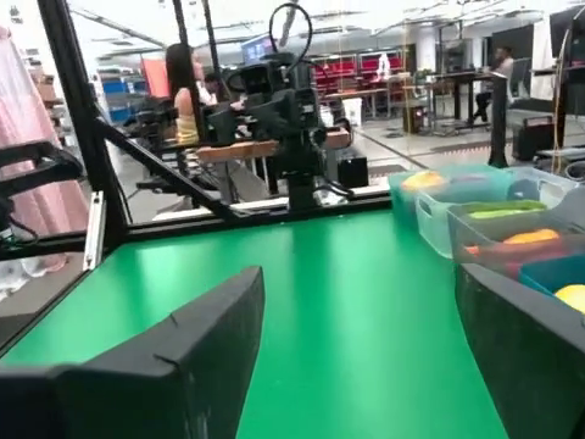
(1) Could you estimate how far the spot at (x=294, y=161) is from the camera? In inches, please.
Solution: Roughly 28.9 inches.
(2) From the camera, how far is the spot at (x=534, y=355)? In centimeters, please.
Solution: About 6.9 centimeters.
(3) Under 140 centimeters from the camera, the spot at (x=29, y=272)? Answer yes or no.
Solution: no
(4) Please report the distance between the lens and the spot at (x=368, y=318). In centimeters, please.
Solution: Maybe 42.7 centimeters.
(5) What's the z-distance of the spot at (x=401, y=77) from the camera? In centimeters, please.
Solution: Somewhere near 482.8 centimeters.
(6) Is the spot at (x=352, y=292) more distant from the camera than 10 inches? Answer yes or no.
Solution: yes
